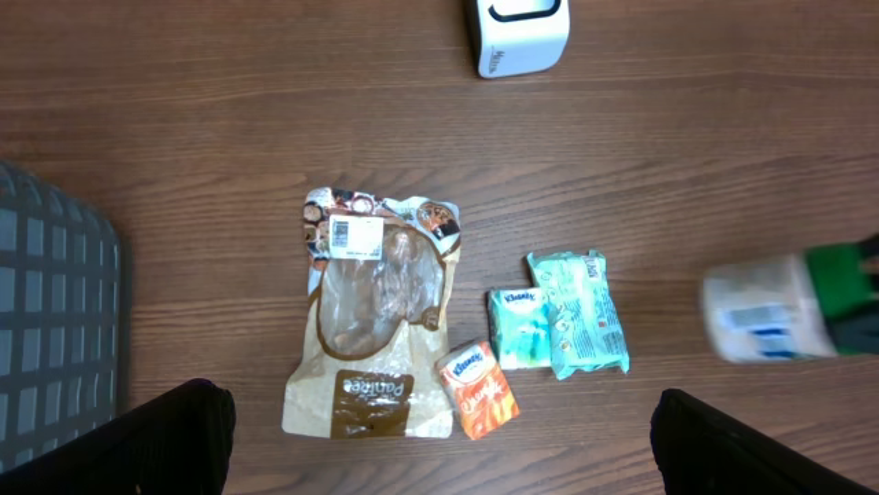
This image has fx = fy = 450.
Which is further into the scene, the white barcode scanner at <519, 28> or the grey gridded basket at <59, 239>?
The farther one is the white barcode scanner.
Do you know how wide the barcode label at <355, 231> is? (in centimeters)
That'd be about 4.7 cm.
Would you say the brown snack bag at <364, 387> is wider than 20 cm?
no
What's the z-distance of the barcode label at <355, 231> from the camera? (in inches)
That's 16.2 in.
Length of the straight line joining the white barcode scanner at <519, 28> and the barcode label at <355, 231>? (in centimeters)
The distance is about 24.7 cm.
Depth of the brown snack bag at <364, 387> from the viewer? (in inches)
About 15.6 in.
